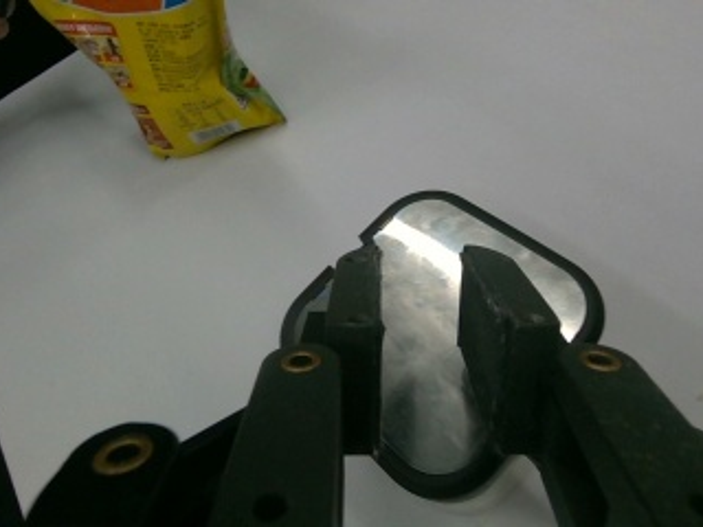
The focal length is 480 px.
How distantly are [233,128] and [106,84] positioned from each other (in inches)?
7.26

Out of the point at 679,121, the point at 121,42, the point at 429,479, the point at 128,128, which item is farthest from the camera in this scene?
the point at 128,128

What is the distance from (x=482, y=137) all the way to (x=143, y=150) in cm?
24.4

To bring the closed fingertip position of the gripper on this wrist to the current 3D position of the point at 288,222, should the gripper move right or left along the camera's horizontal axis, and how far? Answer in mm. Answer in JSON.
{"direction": "left", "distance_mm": 52}

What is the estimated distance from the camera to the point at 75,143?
390 millimetres

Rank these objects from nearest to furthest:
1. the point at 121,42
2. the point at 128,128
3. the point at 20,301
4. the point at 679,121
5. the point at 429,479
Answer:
the point at 429,479 < the point at 679,121 < the point at 121,42 < the point at 20,301 < the point at 128,128

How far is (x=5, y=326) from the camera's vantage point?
31.0cm

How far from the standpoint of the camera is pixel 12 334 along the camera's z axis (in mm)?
305

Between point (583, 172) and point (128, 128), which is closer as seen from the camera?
point (583, 172)

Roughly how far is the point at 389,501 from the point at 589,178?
0.595ft

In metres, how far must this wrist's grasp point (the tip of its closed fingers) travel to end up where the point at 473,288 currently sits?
0.02

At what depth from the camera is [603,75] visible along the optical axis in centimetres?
26.9

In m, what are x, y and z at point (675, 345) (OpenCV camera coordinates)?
(0.132, 0.034, 0.185)

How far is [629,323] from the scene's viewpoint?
0.639 ft

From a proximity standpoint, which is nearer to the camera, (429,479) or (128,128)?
(429,479)

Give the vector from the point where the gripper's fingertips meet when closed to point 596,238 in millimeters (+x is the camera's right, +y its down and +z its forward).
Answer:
(100, -18, 107)

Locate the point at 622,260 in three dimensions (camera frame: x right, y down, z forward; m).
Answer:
(0.124, -0.001, 0.210)

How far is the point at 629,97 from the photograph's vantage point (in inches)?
10.06

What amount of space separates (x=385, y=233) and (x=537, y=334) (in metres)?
0.08

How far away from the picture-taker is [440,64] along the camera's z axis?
12.38 inches

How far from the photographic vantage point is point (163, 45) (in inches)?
10.36

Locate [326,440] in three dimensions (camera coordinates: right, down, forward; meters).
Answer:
(-0.003, 0.021, 0.056)

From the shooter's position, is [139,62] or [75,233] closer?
[139,62]

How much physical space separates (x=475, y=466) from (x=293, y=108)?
0.945 ft

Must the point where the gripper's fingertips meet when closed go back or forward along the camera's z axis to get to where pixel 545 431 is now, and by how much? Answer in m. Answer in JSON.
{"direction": "back", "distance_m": 0.038}

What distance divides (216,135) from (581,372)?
29.7 cm

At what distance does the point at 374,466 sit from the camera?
199mm
